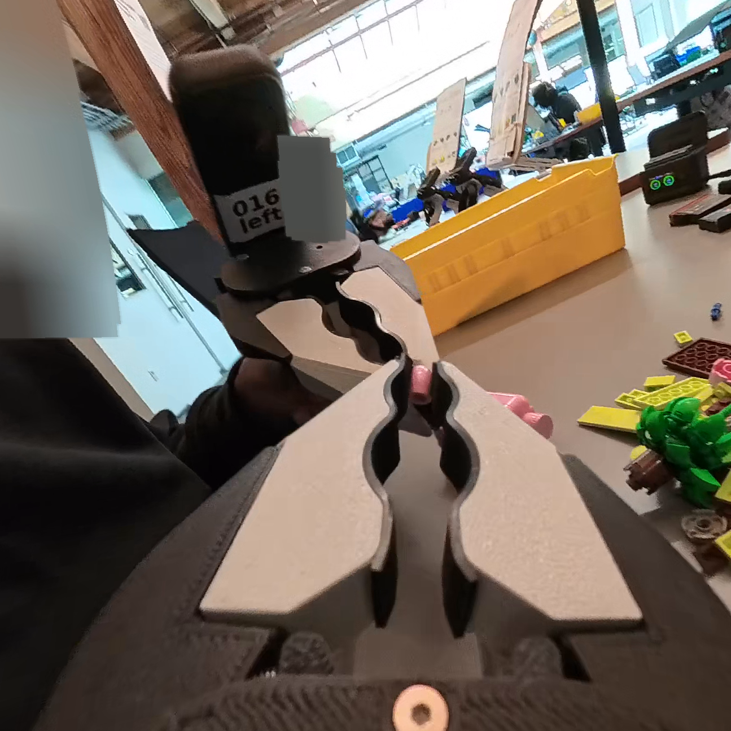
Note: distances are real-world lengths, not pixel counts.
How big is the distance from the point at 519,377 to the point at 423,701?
342 mm

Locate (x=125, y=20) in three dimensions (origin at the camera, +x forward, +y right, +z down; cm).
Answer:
(172.1, -76.2, -111.9)

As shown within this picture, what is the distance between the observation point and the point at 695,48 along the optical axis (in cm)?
478.7

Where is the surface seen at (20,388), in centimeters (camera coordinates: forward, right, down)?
(27.5, -18.3, 1.5)

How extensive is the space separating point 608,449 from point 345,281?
170 millimetres

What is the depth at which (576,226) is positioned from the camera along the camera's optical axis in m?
0.512

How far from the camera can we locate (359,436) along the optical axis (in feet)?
0.321

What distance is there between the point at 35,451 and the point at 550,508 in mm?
252

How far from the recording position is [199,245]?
1.508 metres

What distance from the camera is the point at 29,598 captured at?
19.8 centimetres

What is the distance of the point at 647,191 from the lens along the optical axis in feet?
2.043

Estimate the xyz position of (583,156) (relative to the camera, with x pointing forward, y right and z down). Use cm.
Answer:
(428.3, 212.9, -198.2)

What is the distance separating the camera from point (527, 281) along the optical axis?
540 millimetres

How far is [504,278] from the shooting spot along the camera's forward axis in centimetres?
53.8

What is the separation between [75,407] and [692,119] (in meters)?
0.769

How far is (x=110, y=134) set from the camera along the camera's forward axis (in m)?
5.507
